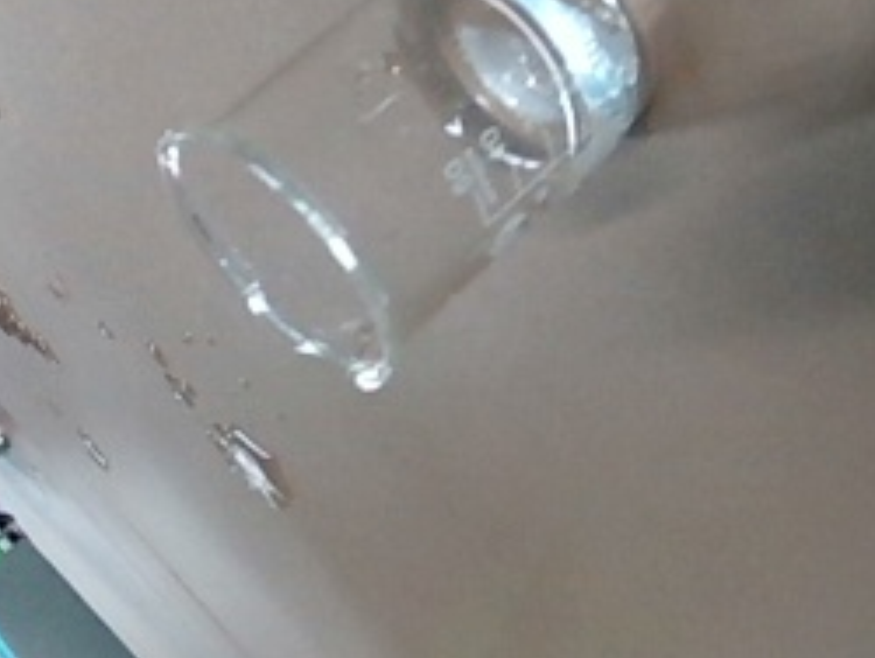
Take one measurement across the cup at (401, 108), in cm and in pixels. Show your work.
True size ≈ 4.1 cm
Opposite edges: (339, 25), (502, 243)
Apparent size = √((502 - 339)² + (243 - 25)²) = 272 px
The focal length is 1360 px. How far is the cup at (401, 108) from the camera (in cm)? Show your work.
Depth = focal length · true size / apparent size = 1360 · 4.1 / 272 = 20.5 cm
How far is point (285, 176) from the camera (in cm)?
18.3
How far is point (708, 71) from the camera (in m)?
0.197
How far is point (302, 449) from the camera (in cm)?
49.5
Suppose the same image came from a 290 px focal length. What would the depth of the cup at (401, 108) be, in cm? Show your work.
Depth = focal length · true size / apparent size = 290 · 4.1 / 272 = 4.4 cm
